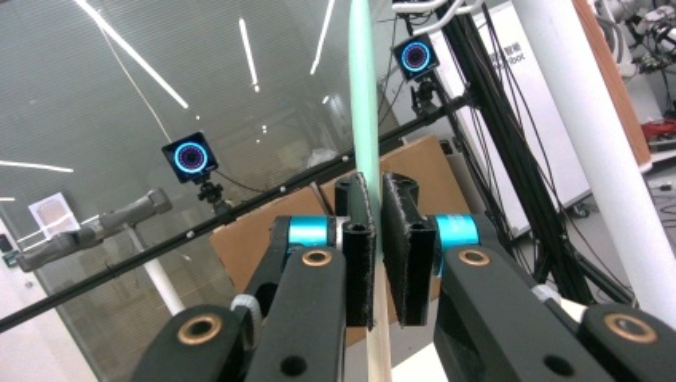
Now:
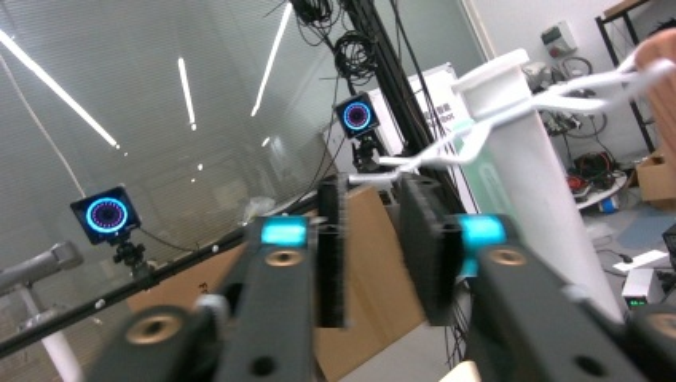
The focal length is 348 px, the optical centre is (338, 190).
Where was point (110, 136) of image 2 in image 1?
[182, 98]
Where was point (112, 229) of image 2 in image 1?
[195, 170]
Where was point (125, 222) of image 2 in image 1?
[205, 163]
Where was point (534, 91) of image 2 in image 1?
[628, 22]
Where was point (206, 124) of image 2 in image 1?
[268, 85]
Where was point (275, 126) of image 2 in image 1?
[334, 81]
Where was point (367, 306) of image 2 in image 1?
hidden
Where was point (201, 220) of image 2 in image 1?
[267, 174]
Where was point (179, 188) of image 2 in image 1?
[246, 145]
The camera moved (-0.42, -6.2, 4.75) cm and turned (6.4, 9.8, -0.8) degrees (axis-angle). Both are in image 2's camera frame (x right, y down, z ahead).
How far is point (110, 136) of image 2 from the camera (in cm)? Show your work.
Same point in image 1: (182, 98)
Lens distortion: small
Corrected for the turn = (182, 98) rotated by (-6.4, -9.8, 0.8) degrees = (110, 129)
Parallax in y = 129 - 136 = -7 px, too small to triangulate
Estimated depth ≈ 245.1 cm
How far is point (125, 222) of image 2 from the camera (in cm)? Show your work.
Same point in image 1: (205, 163)
Lens distortion: small
Corrected for the turn = (205, 163) rotated by (-6.4, -9.8, 0.8) degrees = (132, 199)
Parallax in y = 199 - 222 = -23 px
Pixels from centre = 199 - 190 = 9 px
Depth = (focal length × move down - pixels from centre × move ahead) / parallax = (348 × (-6.2) - 9 × 4.75) / (-23) = (-2157.6 - 42.75) / (-23) = -2200.35 / (-23) = 95.7 cm
